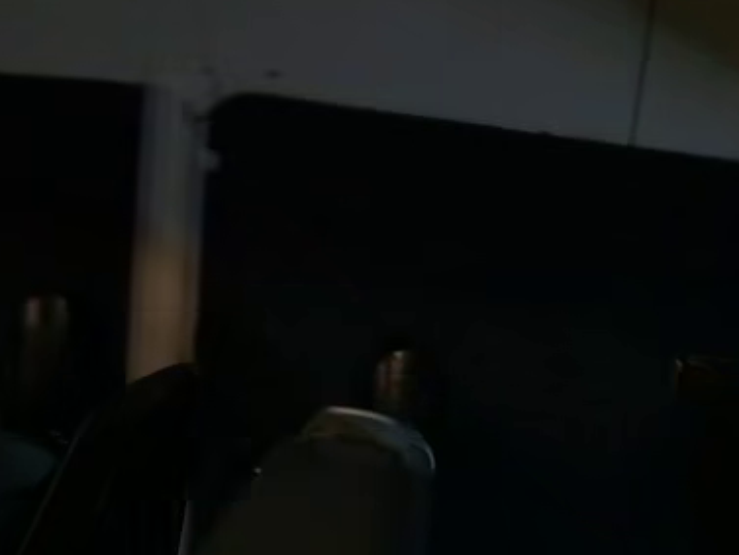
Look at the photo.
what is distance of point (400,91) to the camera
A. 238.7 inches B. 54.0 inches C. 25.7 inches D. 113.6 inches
C
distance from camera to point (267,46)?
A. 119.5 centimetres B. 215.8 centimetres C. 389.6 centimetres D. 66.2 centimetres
D
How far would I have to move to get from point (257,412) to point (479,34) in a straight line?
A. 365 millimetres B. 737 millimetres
A
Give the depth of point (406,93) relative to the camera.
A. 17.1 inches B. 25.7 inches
B
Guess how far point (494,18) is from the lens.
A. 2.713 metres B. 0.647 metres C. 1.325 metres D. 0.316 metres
B
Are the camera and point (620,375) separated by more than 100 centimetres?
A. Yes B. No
B
